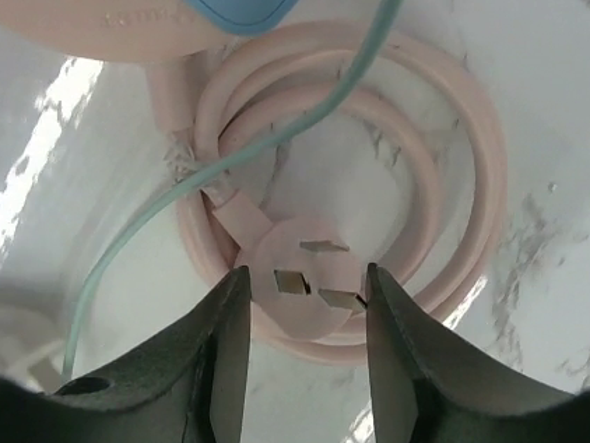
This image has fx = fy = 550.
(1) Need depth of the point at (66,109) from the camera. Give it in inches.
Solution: Approx. 6.1 inches.
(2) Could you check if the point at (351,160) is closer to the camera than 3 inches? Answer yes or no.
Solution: No.
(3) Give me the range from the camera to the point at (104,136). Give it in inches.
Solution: Approx. 6.2 inches.
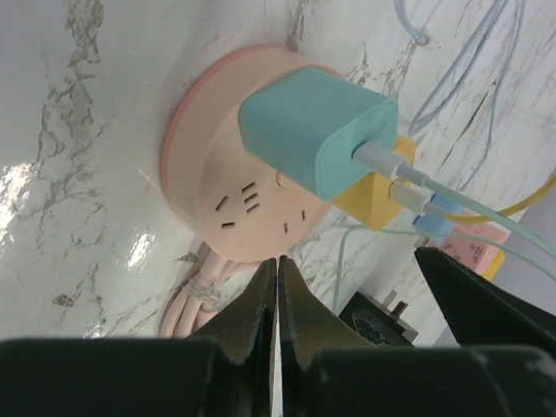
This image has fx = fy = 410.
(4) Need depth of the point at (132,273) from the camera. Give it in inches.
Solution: Approx. 7.7 inches.
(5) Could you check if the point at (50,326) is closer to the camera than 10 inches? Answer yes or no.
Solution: Yes.
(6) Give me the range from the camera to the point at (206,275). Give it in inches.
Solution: Approx. 8.3 inches.
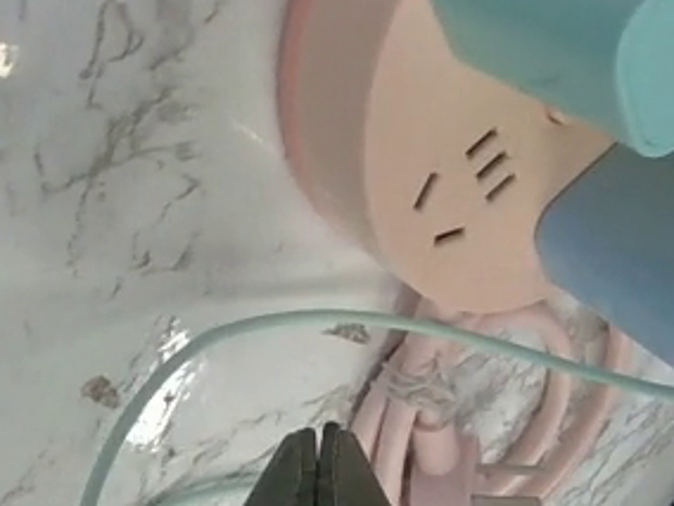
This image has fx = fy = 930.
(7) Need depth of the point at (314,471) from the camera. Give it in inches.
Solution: Approx. 4.7 inches.
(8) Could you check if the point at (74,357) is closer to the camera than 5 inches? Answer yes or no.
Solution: No.
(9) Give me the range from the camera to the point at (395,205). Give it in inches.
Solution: Approx. 6.8 inches.
